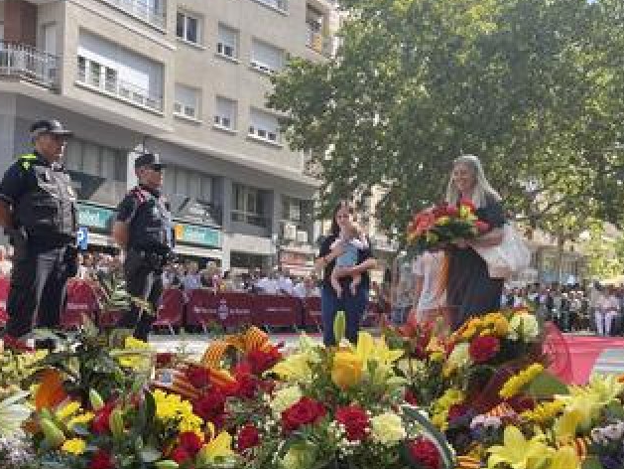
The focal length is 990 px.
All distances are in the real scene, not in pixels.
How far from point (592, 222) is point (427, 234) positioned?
121ft

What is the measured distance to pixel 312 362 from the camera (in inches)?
144

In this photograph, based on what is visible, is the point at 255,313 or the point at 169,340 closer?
the point at 169,340

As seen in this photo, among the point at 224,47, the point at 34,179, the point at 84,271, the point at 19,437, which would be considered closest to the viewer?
the point at 19,437

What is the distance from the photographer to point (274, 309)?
24.2 metres

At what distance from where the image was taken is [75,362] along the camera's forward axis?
4039 millimetres

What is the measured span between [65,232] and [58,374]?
3565 millimetres

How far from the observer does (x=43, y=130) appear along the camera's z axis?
24.8ft

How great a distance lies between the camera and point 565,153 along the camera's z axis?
34.5 meters

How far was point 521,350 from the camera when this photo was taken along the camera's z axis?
4544 millimetres

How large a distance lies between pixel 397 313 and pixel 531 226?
28.5 metres

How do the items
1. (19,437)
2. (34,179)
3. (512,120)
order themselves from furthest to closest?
(512,120) > (34,179) > (19,437)

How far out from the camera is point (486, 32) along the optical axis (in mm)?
33277

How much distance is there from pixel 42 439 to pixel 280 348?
109 centimetres

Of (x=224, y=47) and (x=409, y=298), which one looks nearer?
(x=409, y=298)

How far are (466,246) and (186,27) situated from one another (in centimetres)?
3350

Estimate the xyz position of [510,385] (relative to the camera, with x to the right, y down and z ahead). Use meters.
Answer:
(0.80, 0.61, 4.03)

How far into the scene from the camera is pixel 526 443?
3.17 m

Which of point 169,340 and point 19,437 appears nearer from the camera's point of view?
point 19,437

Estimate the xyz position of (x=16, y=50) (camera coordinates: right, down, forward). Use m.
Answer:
(-9.09, -5.65, 30.53)

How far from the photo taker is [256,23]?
137 ft

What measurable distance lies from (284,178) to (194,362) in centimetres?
4061

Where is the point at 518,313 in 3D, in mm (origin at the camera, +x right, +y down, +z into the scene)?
(954, 366, 4621)
